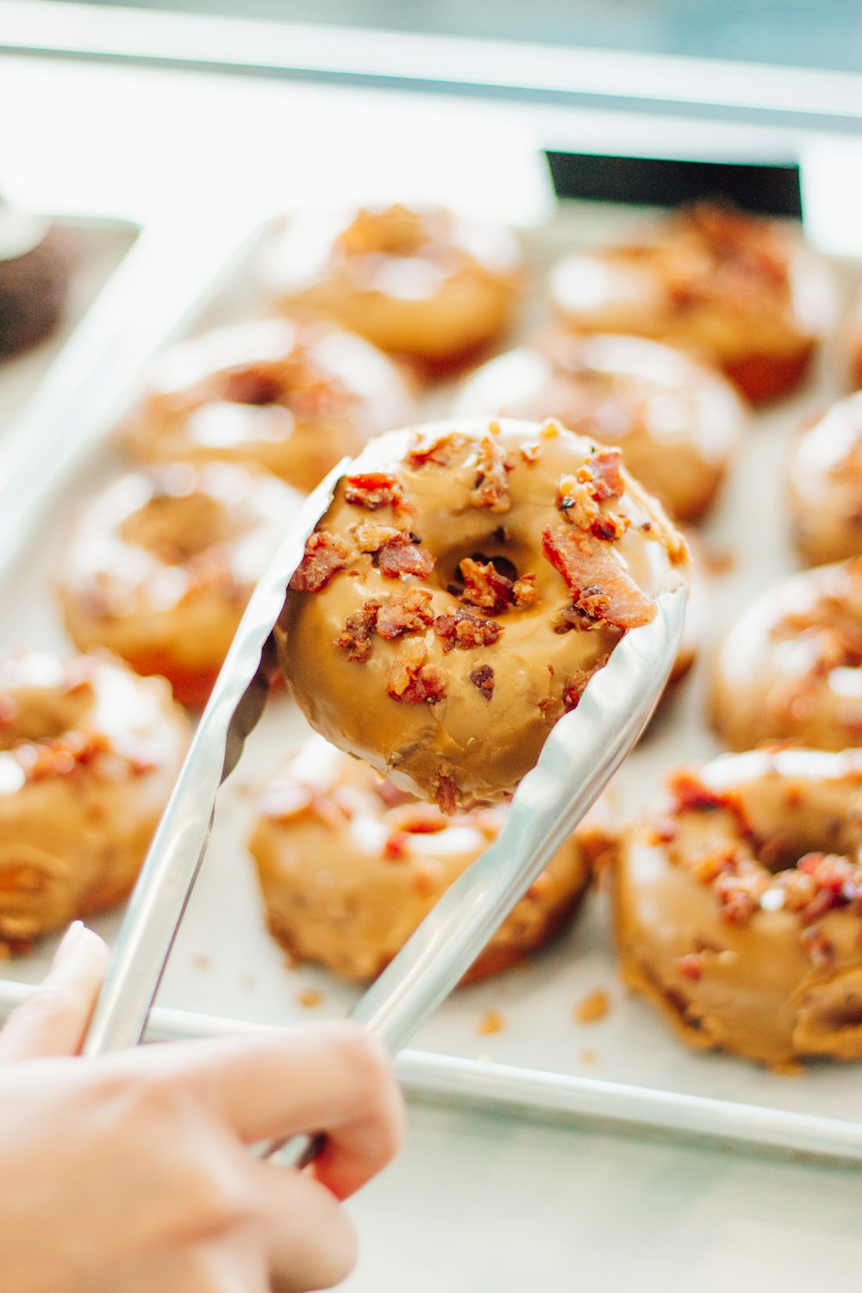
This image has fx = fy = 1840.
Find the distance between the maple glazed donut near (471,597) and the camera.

39.0 cm

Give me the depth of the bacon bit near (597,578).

37.8 cm

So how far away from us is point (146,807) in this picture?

57.8 cm

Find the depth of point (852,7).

43.8 cm

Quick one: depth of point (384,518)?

38.8 cm

